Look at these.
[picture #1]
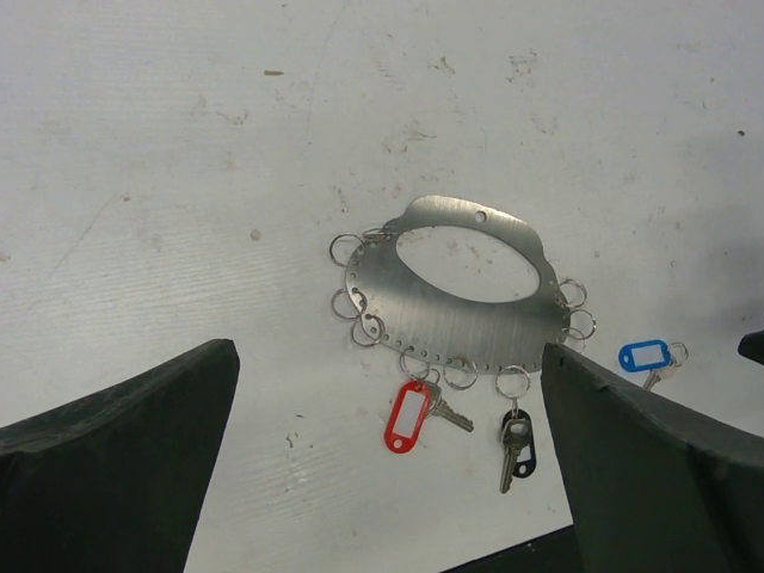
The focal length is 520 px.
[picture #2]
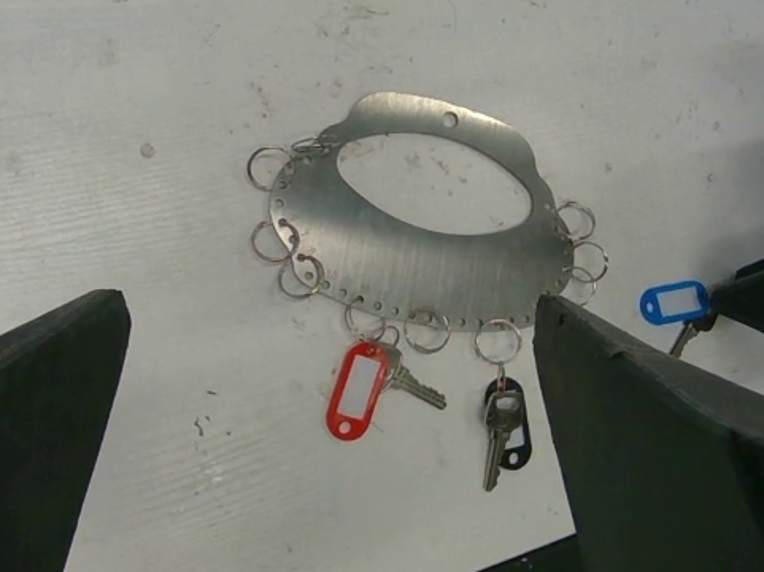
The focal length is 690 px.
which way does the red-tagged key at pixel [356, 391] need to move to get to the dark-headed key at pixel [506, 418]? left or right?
right
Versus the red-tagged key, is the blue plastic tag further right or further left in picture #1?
right
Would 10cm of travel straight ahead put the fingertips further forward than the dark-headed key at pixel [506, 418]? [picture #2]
yes
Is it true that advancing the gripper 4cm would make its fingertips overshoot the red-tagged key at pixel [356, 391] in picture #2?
no
